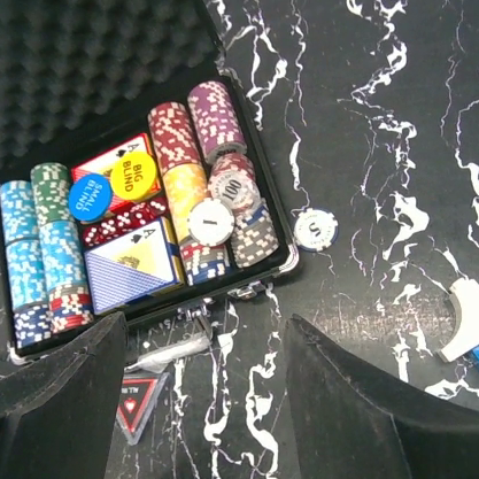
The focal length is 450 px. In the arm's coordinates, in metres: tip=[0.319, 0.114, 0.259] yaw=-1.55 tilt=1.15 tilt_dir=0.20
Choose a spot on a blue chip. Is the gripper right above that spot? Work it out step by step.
Blue chip: pixel (90, 195)
Going straight down, the gripper lands at: (316, 360)
Gap right in the picture ≈ -0.209 m
Gap up in the picture ≈ 0.162 m
Picture right, in the arm's axes = (cos(yaw), sin(yaw)) = (cos(-1.55), sin(-1.55)) = (0.021, -1.000)
Picture up, in the arm's axes = (-sin(yaw), cos(yaw)) = (1.000, 0.021)
Move = gap right · picture right + gap up · picture up = -0.209 · (0.021, -1.000) + 0.162 · (1.000, 0.021) = (0.158, 0.212) m
New position = tip + move = (0.319, 0.114) + (0.158, 0.212) = (0.477, 0.326) m
Distance to move = √(0.158² + 0.212²) = 0.264 m
Lined up (within 0.02 m)? 0.264 ≥ 0.02, so no
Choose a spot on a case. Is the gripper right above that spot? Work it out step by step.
Case: pixel (4, 78)
Going straight down, the gripper lands at: (316, 360)
Gap right in the picture ≈ -0.237 m
Gap up in the picture ≈ 0.239 m
Picture right, in the arm's axes = (cos(yaw), sin(yaw)) = (cos(-1.55), sin(-1.55)) = (0.021, -1.000)
Picture up, in the arm's axes = (-sin(yaw), cos(yaw)) = (1.000, 0.021)
Move = gap right · picture right + gap up · picture up = -0.237 · (0.021, -1.000) + 0.239 · (1.000, 0.021) = (0.234, 0.242) m
New position = tip + move = (0.319, 0.114) + (0.234, 0.242) = (0.553, 0.356) m
Distance to move = √(0.234² + 0.242²) = 0.337 m
Lined up (within 0.02 m)? 0.337 ≥ 0.02, so no
